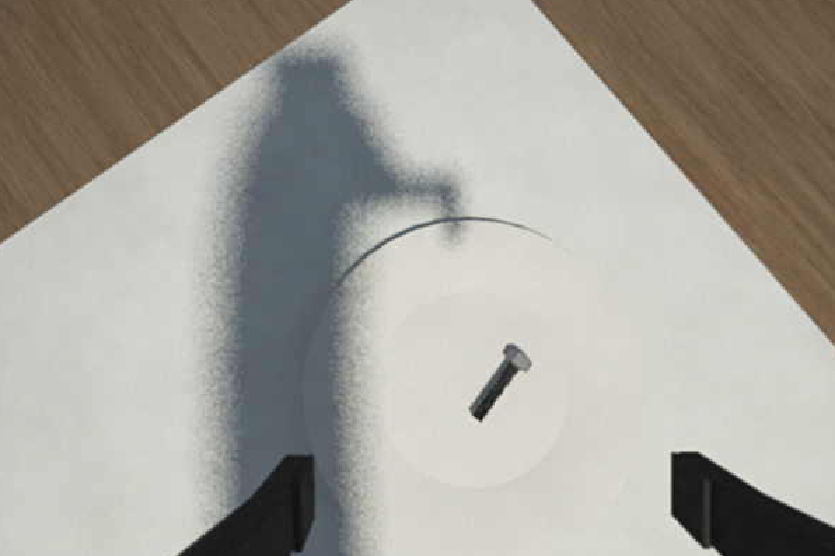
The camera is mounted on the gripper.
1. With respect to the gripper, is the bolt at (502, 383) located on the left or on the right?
right
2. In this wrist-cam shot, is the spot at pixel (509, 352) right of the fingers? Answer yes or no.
yes
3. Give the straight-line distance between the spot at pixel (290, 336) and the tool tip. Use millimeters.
323 mm
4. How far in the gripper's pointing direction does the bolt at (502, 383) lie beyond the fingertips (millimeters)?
277 mm
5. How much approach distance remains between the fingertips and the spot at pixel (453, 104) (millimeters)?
334 mm
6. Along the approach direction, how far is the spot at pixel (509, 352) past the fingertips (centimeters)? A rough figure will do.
28 cm
